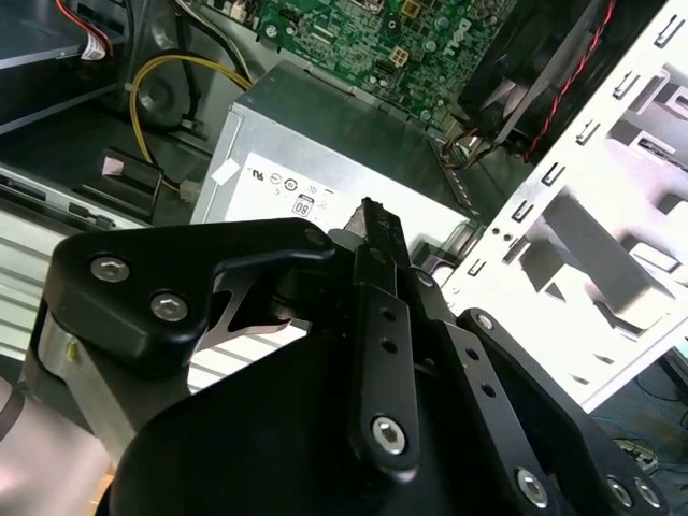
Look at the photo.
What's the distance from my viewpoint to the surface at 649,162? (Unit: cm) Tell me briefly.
The surface at 649,162 sits about 35.8 centimeters away.
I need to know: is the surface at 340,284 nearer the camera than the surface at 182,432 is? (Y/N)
N
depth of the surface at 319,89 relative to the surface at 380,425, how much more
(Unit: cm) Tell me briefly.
by 23.8 centimeters
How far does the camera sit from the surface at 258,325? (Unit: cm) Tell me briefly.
Approximately 11.4 centimeters.
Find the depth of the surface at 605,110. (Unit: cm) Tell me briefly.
It's 17.9 centimeters away.
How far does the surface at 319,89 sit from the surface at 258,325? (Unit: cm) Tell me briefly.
roughly 23.4 centimeters
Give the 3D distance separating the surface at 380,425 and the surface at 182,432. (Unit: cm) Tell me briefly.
Around 2.9 centimeters, point to point.
